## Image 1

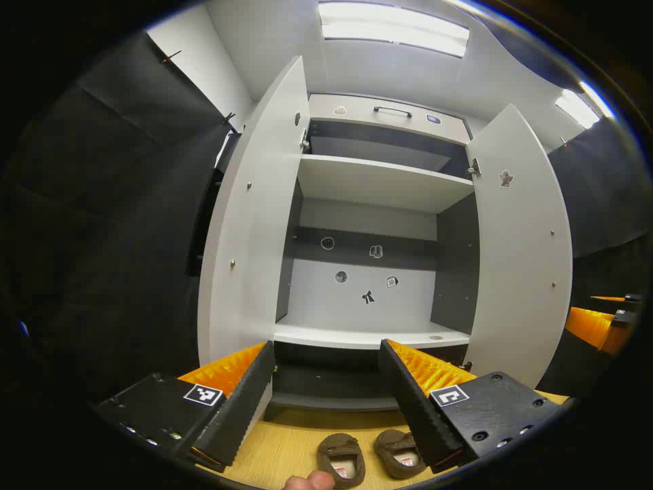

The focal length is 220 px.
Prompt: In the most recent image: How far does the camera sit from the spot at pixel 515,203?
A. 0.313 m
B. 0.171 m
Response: A

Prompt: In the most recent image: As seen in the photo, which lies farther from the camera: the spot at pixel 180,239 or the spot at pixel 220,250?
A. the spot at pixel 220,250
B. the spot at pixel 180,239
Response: B

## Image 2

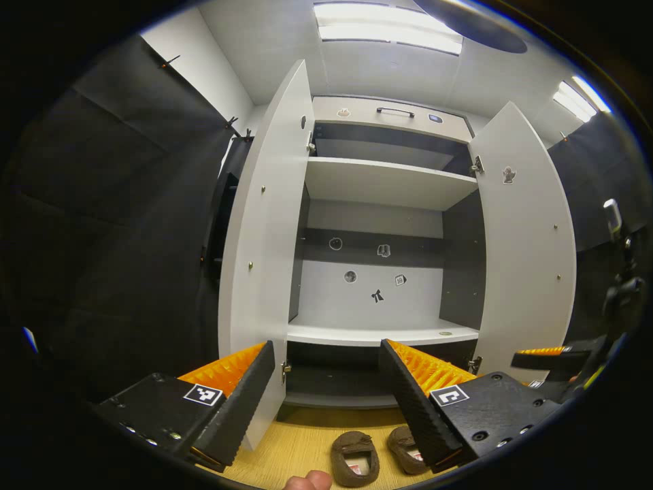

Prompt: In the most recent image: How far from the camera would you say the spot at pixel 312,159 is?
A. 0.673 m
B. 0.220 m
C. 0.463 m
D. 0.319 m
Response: C

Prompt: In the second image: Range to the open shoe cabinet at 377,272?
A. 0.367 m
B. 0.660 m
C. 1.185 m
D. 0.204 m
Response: B

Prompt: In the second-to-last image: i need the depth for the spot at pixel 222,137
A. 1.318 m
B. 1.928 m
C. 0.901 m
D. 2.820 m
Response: C

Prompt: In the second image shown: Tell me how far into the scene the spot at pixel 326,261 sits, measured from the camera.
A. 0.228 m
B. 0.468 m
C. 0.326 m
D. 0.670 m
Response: D

